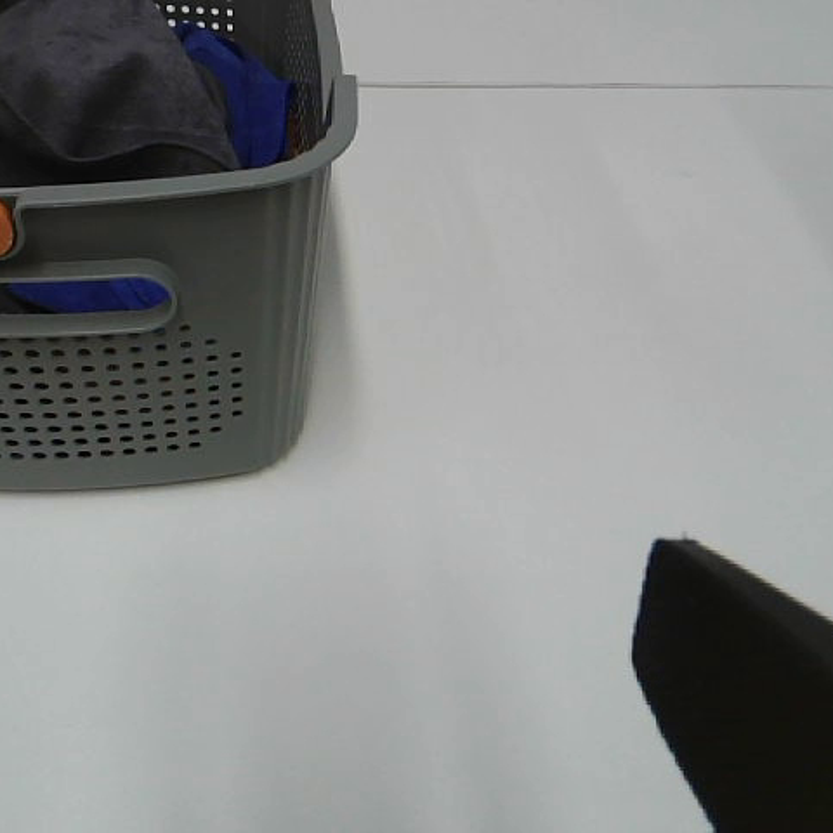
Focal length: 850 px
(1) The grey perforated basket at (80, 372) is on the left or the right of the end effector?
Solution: left
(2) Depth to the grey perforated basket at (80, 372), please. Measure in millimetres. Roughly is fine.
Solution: roughly 353 millimeters
